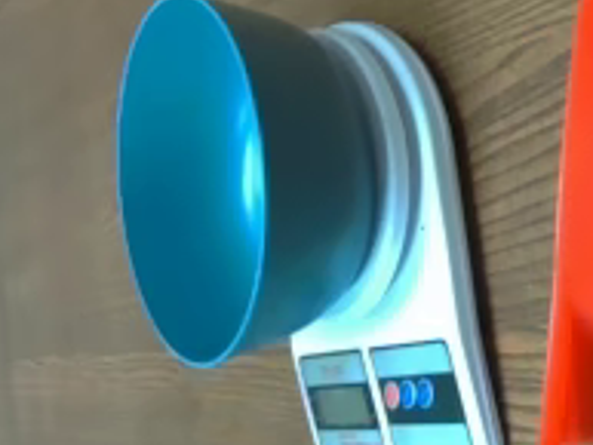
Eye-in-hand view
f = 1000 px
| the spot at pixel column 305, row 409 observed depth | 60.5 cm. |
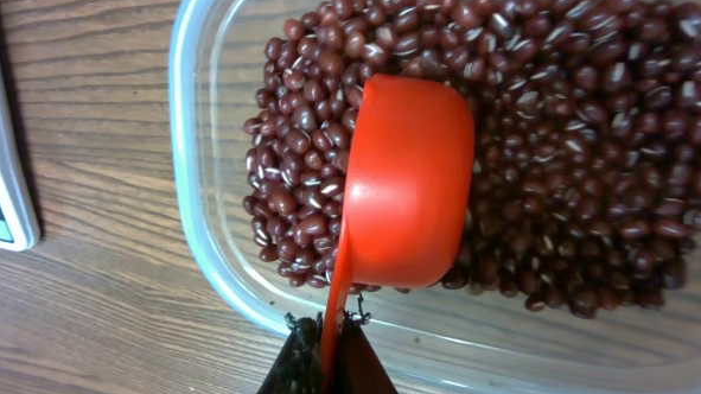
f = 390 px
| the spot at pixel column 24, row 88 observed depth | 22.3 cm. |
